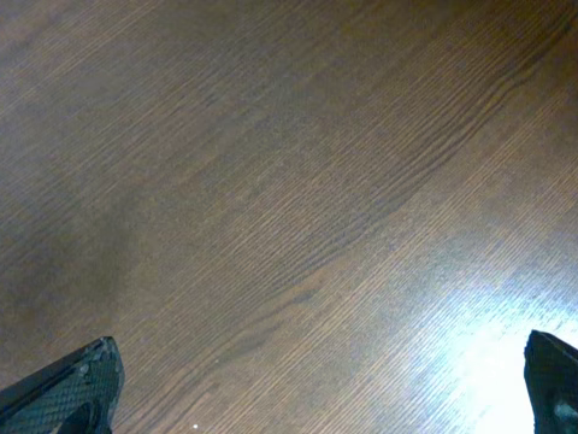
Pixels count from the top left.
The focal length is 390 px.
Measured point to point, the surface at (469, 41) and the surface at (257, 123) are 21.0 centimeters apart.
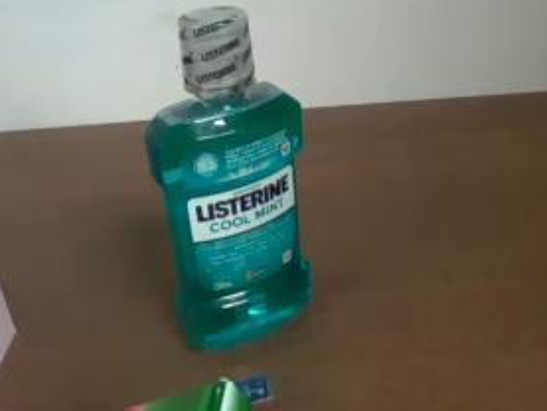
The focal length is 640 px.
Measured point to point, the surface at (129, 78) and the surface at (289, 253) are 33.6 centimeters apart.
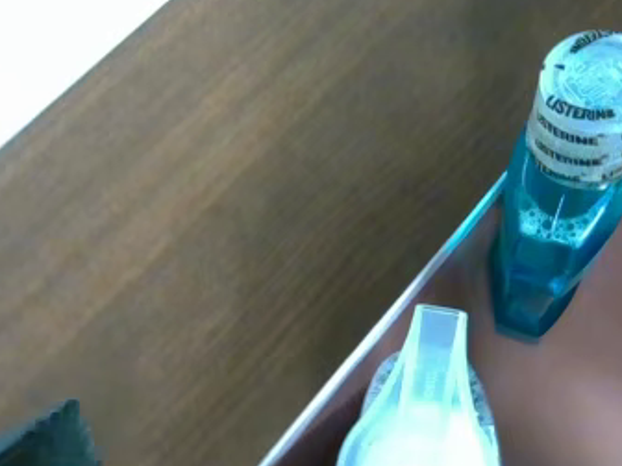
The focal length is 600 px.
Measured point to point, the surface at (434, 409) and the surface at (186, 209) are 26.3 centimeters apart.
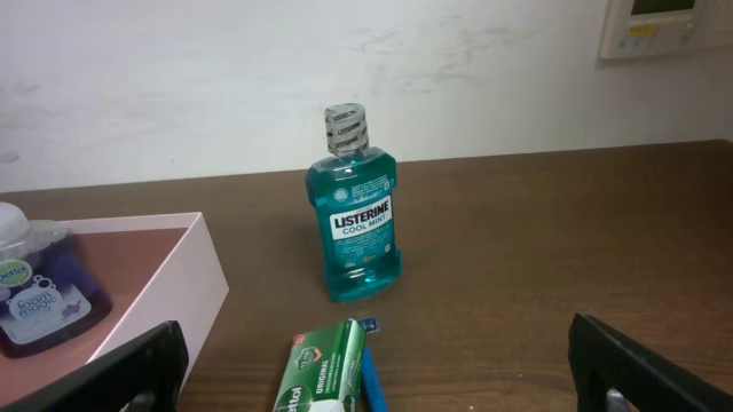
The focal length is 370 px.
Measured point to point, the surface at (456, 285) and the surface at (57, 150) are 69.0 centimeters apart.
